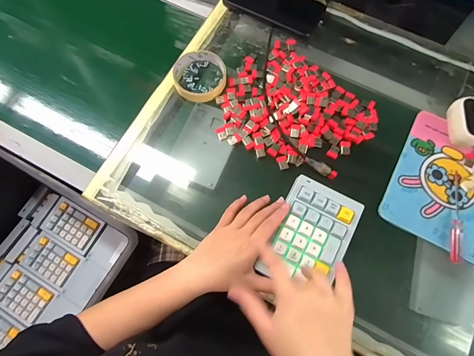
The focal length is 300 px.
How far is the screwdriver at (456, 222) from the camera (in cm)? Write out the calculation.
Opposite edges: (457, 175), (455, 263)
Physical size across the line of sight ≈ 11.9 cm
Size in the image = √((457 − 455)² + (263 − 175)²) = 88 px
Distance = focal length × physical size / size in the image = 300 × 11.9 / 88 = 40.6 cm
